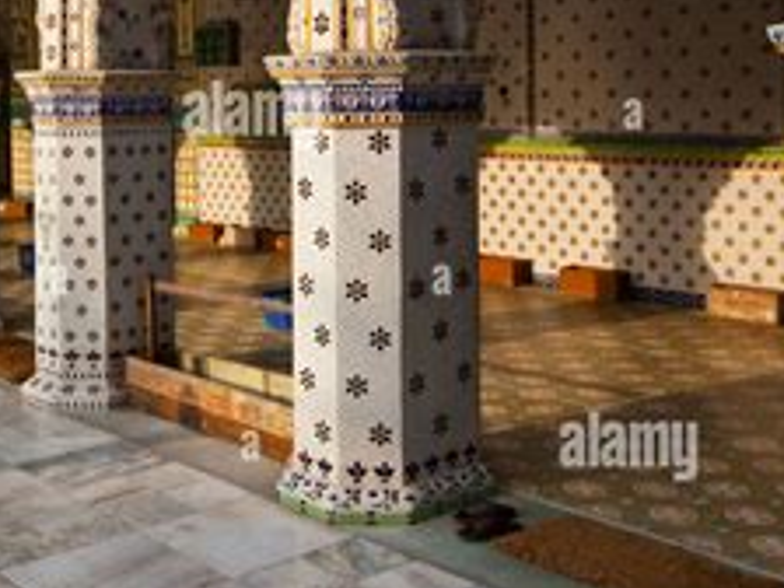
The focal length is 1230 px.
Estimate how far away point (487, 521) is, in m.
5.414
